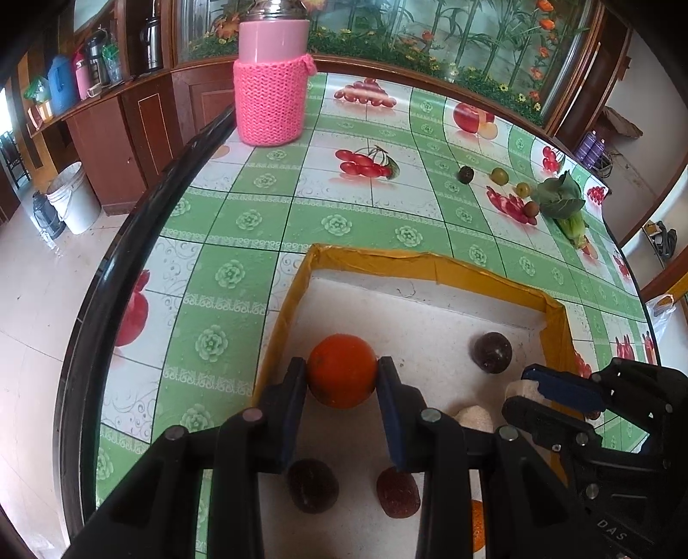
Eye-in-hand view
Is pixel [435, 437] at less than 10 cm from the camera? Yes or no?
yes
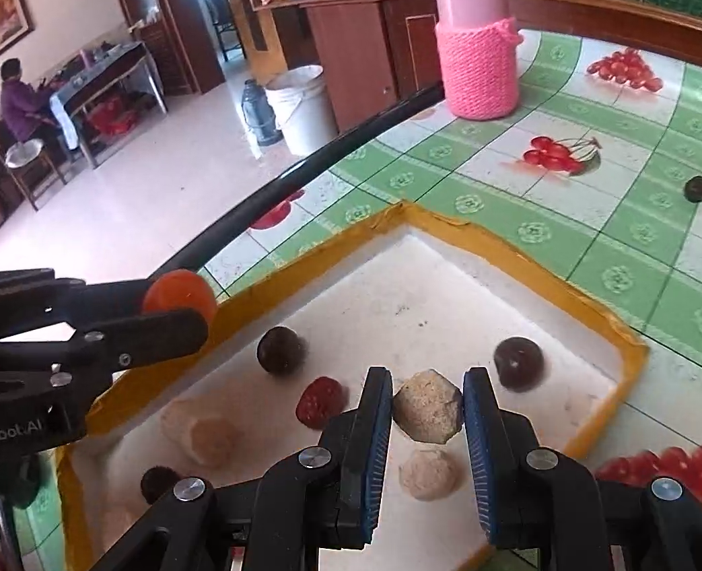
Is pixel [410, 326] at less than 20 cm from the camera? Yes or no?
no
